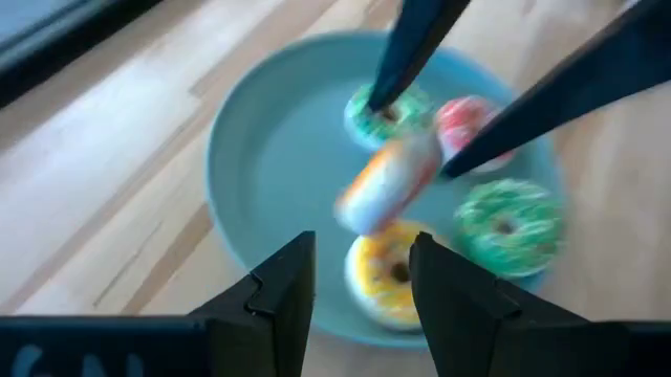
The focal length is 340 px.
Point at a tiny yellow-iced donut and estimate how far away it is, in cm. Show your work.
Location: (379, 256)
Opposite edges: (375, 319), (403, 221)
Size in the image = sqrt((403 - 375)**2 + (319 - 221)**2) = 102 px
True size ~ 4.7 cm
Depth = focal length * true size / size in the image = 340 * 4.7 / 102 = 15.7 cm
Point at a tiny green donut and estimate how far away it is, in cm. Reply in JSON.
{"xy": [509, 219], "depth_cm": 16.7}
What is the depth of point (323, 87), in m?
0.218
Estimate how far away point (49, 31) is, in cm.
20.1
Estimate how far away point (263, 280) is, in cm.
7.2
